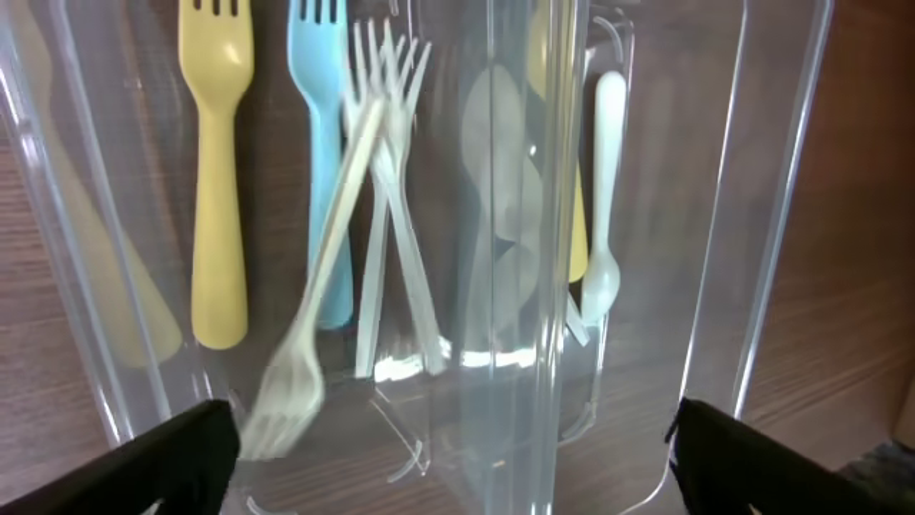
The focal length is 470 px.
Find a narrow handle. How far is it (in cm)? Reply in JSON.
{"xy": [218, 281], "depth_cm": 19.8}
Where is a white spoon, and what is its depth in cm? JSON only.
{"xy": [602, 276], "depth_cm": 30.6}
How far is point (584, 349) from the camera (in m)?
0.324
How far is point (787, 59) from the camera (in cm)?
33.4
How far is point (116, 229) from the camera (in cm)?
18.5
